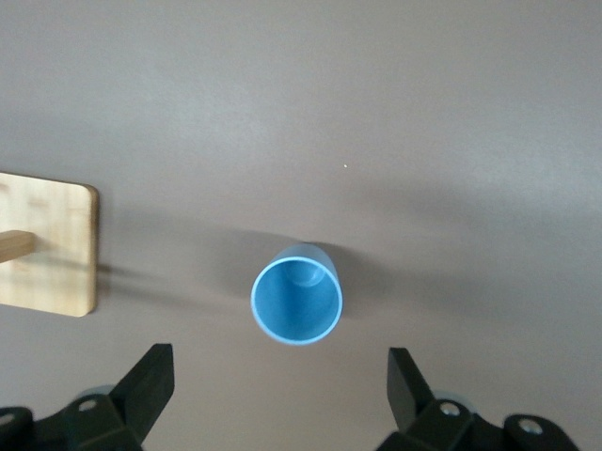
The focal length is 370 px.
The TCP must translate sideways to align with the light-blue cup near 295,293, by 0.1 cm right.
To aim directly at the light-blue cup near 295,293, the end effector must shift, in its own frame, down.
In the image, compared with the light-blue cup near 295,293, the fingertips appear lower.
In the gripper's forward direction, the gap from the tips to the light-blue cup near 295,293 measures 23.2 cm.
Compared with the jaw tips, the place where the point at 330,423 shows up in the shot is lower.
